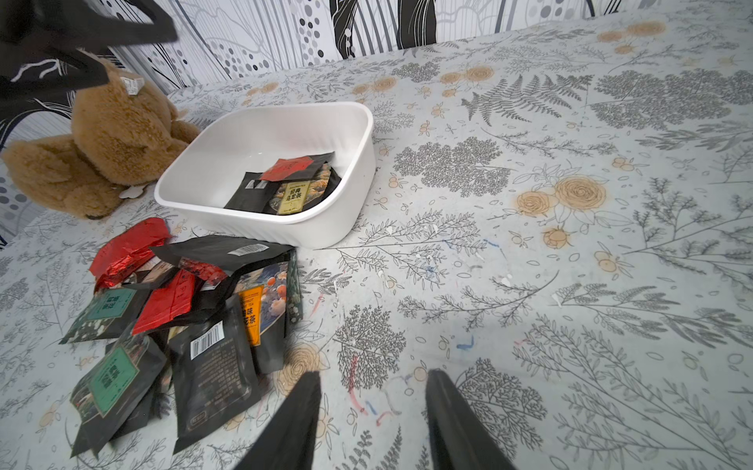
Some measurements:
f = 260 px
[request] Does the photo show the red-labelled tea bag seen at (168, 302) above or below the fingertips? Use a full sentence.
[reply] In the photo, the red-labelled tea bag seen at (168, 302) is above the fingertips.
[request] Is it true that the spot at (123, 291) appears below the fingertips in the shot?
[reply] No.
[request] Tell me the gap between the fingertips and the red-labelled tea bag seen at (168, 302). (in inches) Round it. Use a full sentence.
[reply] The separation between the fingertips and the red-labelled tea bag seen at (168, 302) measures 9 inches.
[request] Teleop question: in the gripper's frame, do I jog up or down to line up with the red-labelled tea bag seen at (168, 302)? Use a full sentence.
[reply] In the gripper's frame, pointing straight at the red-labelled tea bag seen at (168, 302) requires the gripper to move down.
